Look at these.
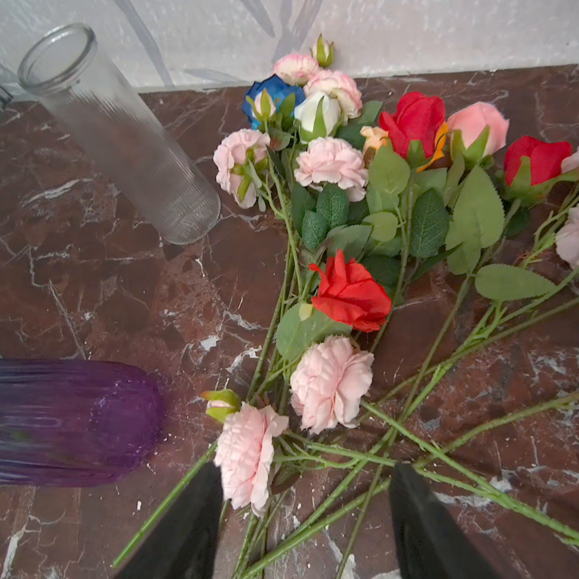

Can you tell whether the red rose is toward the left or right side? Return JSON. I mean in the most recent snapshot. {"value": "right"}
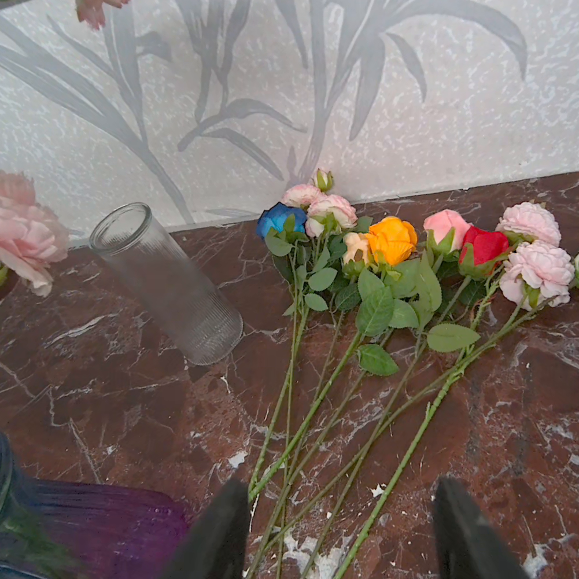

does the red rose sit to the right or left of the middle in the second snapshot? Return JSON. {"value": "right"}
